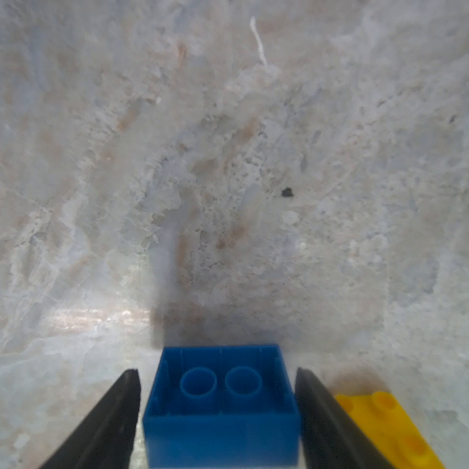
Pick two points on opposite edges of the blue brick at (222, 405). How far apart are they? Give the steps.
True size ≈ 4.7 cm
Endpoints: (146, 407), (296, 404)
Size in pixels = √((296 - 146)² + (407 - 404)²) = 150 px
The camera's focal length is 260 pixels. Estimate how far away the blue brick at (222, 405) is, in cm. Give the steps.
Depth = focal length · true size / size in pixels = 260 · 4.7 / 150 = 8.1 cm
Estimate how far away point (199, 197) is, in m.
0.09
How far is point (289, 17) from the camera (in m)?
0.08
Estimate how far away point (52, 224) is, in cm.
9.6
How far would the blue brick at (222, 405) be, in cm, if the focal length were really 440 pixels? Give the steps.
Depth = focal length · true size / size in pixels = 440 · 4.7 / 150 = 13.8 cm
